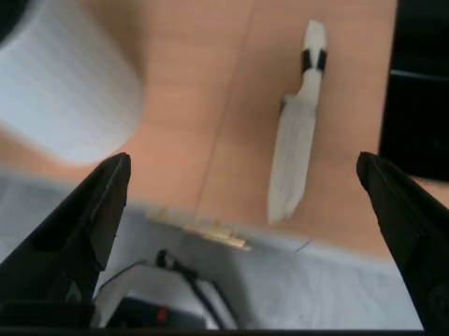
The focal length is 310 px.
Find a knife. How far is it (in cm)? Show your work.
Location: (295, 140)
Edge pixels: (279, 119), (315, 125)
Size in pixels = √((315 − 279)² + (125 − 119)²) = 36 px
True size ≈ 4.5 cm
Distance from the camera = focal length × true size ÷ size in pixels = 310 × 4.5 ÷ 36 = 38.8 cm
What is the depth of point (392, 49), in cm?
41.0
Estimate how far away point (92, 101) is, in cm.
33.9
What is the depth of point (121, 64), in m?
0.38
